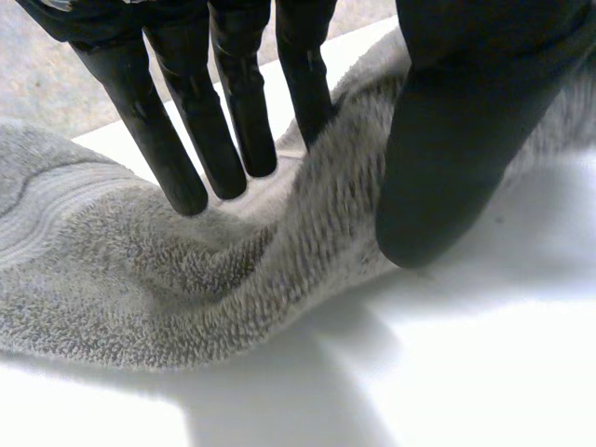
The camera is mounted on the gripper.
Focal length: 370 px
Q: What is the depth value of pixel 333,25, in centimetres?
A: 82.0 cm.
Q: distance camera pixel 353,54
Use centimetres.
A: 74.0 cm.
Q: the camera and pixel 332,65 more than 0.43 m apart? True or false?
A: True.
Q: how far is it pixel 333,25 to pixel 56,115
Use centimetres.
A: 59.7 cm.
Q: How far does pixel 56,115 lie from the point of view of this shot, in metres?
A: 0.638 m.
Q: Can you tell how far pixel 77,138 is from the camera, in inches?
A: 25.8 in.
